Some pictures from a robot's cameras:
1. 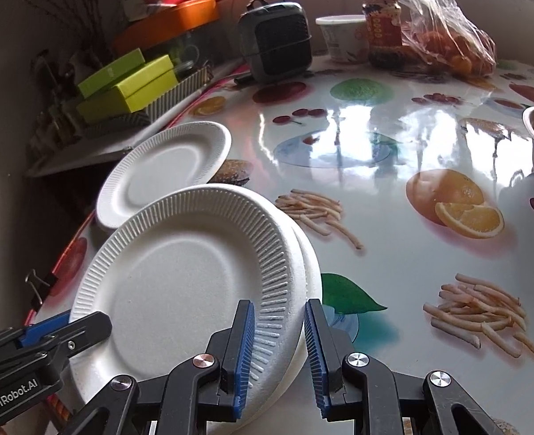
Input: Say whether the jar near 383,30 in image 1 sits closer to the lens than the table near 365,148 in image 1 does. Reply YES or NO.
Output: NO
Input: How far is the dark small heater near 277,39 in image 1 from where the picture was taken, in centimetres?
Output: Approx. 36.7 centimetres
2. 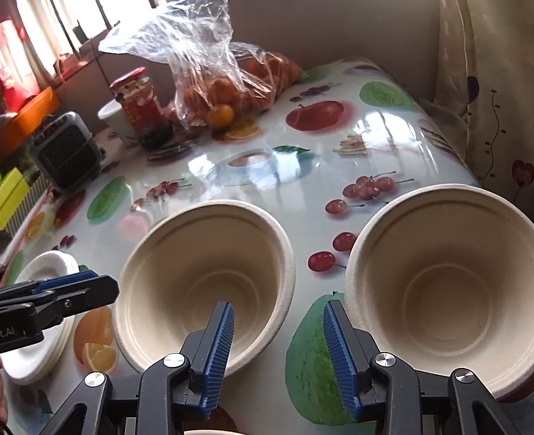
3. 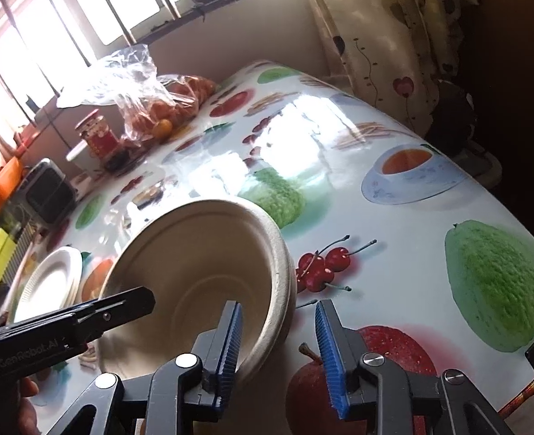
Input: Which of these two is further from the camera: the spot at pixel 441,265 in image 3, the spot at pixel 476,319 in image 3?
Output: The spot at pixel 441,265 in image 3
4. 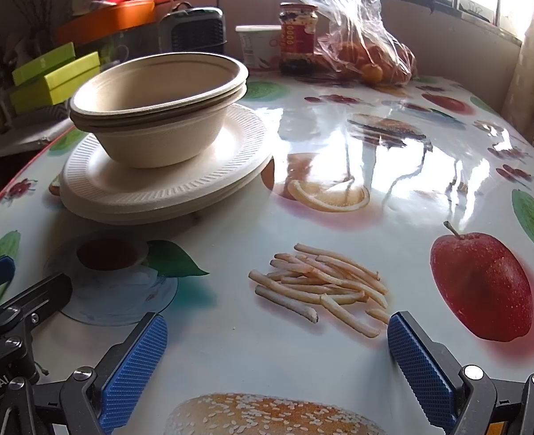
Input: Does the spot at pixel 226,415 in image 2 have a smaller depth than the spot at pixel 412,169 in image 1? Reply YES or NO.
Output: YES
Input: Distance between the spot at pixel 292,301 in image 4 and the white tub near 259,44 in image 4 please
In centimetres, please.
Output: Approx. 48.1 centimetres
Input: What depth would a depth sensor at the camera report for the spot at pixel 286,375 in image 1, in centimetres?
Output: Approx. 10.7 centimetres
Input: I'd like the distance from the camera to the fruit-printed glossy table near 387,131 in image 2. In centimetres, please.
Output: Approx. 28.5 centimetres
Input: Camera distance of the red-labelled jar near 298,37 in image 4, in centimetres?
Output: Approx. 38.6 centimetres
